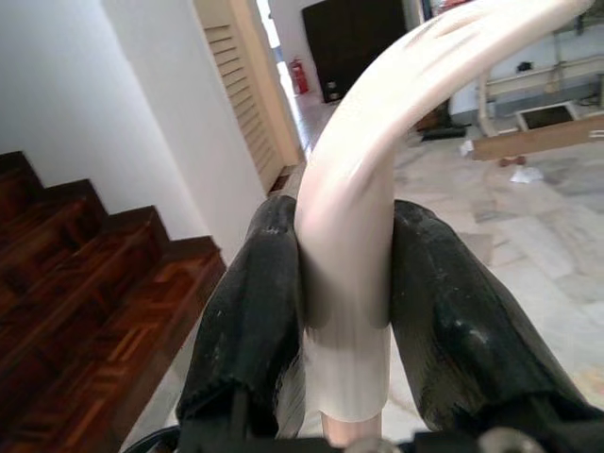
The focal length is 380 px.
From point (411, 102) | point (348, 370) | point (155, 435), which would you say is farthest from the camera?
point (155, 435)

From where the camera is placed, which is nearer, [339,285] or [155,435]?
[339,285]

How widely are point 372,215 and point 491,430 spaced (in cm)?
4.3

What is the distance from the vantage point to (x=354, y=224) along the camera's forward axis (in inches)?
2.68

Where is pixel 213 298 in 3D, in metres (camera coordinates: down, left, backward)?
(0.013, 0.014, -0.062)

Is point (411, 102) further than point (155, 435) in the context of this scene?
No

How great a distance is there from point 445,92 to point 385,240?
0.03 meters

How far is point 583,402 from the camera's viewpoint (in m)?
0.06

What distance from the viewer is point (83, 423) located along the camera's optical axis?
0.84m

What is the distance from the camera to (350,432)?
0.349 feet

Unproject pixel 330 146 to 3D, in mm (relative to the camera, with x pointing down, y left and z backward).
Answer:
(-13, -5, -67)

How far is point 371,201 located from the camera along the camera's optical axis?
67 millimetres

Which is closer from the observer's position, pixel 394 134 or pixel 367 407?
pixel 394 134

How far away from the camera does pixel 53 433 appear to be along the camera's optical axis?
838mm

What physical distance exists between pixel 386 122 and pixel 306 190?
0.02 metres

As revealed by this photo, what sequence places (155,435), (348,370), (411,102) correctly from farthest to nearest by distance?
(155,435), (348,370), (411,102)

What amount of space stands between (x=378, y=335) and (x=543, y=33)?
2.61 inches

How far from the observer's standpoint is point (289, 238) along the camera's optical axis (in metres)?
0.07

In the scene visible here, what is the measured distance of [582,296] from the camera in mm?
955

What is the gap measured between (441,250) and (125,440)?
1.03 m

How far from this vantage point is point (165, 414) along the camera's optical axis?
3.235 feet

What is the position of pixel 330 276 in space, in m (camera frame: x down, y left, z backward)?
(0.011, -0.006, -0.075)

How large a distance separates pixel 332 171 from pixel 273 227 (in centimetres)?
1.7
